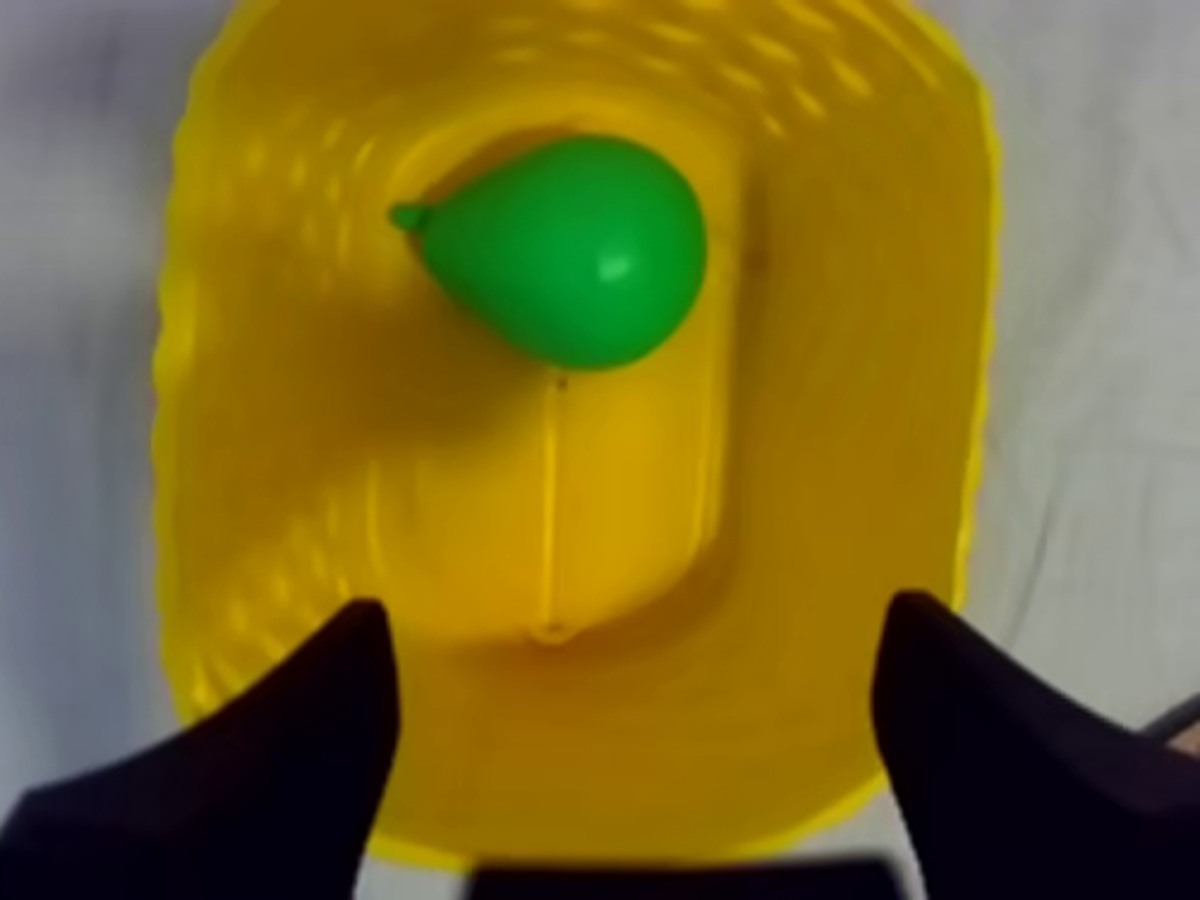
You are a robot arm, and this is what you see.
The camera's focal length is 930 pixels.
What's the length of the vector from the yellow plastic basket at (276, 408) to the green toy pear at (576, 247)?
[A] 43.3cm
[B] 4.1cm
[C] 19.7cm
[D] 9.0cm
[D]

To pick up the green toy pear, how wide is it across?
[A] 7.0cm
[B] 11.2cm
[A]

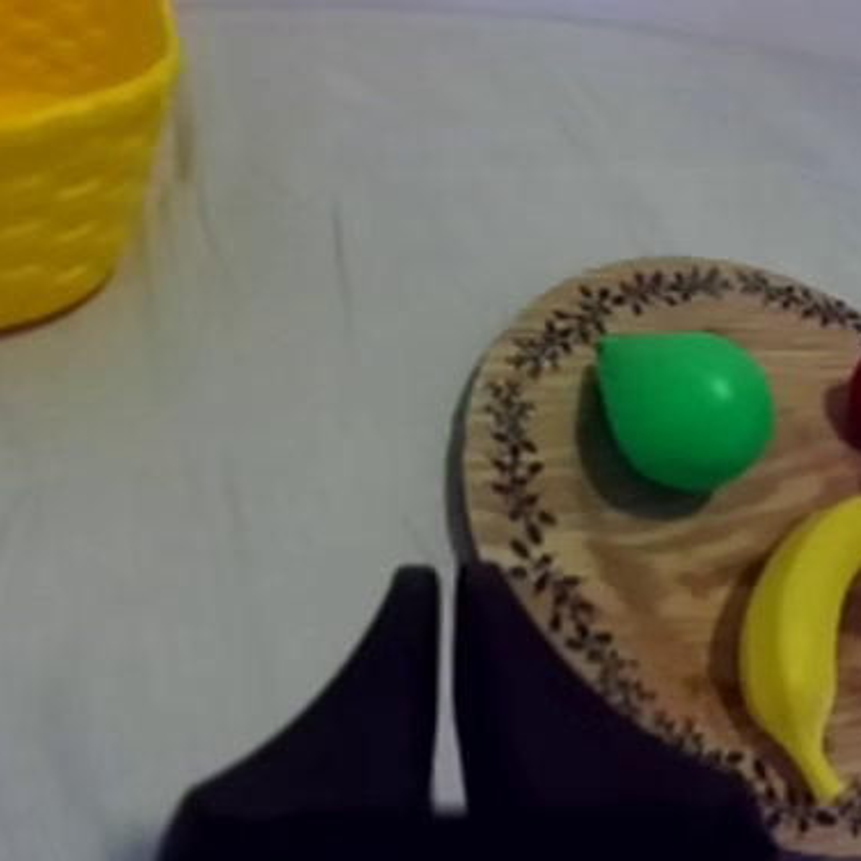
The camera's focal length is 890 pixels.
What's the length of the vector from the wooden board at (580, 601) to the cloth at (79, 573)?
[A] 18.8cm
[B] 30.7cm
[A]

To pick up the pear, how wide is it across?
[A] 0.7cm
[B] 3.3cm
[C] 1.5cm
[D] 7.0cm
[D]

